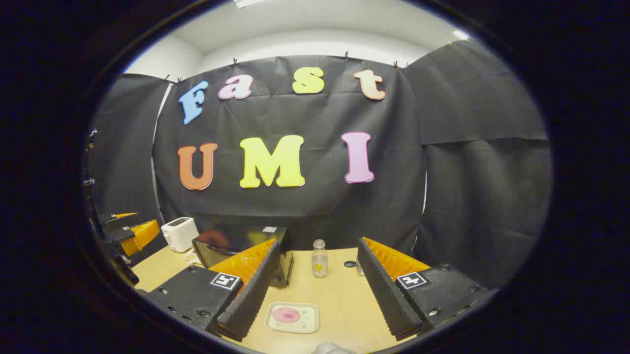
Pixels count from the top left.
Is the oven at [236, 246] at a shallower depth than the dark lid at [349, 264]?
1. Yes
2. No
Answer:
1
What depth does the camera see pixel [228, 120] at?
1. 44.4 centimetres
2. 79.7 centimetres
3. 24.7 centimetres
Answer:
2
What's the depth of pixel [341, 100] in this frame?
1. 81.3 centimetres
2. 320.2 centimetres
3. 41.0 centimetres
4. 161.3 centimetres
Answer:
1
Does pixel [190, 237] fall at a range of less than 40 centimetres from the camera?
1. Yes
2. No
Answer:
2
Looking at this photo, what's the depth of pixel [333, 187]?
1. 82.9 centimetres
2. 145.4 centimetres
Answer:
1
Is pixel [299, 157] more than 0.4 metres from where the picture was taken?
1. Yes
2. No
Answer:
1
